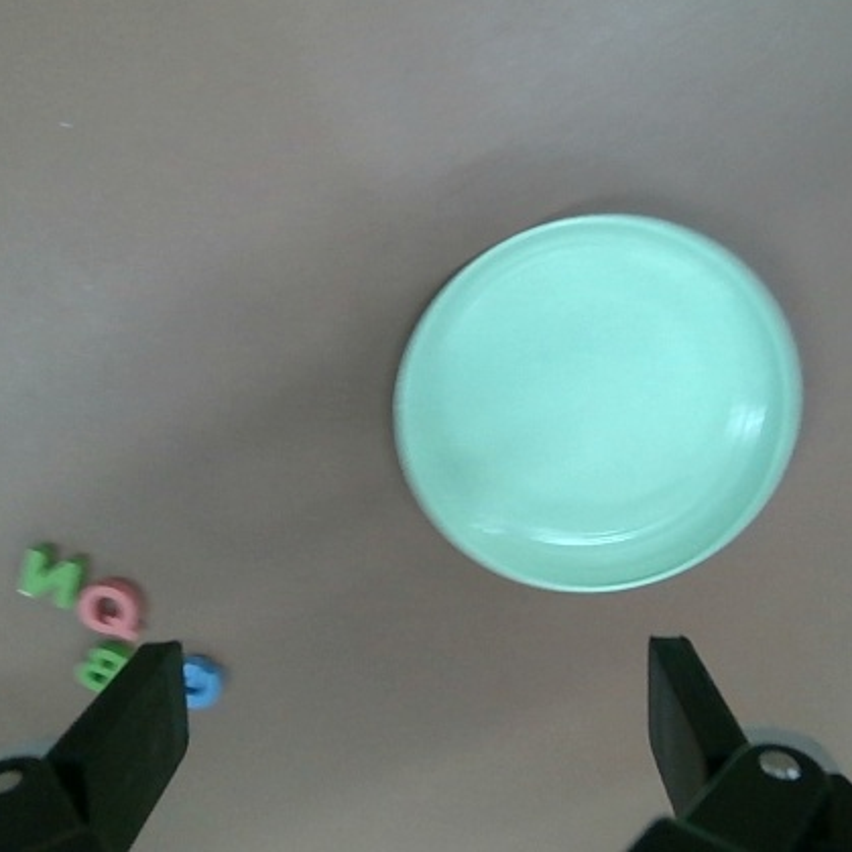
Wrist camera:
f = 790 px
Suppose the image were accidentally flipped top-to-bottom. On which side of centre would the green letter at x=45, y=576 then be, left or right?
left
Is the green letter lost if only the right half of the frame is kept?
yes
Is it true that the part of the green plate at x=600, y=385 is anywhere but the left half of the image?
yes
